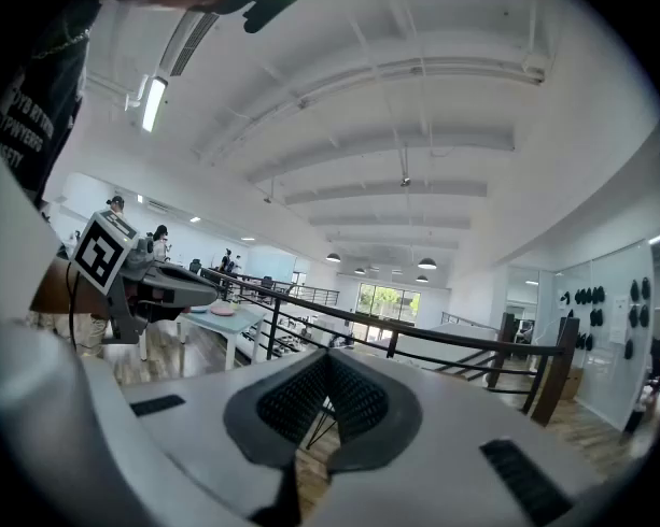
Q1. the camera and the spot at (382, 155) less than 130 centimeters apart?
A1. no

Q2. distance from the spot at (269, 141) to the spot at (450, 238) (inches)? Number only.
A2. 229.7

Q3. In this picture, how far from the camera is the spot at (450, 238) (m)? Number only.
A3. 4.730

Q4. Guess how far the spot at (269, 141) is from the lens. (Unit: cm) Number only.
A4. 261.2

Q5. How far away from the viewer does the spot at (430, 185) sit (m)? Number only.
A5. 3.085

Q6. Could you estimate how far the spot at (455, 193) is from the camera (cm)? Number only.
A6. 282.8

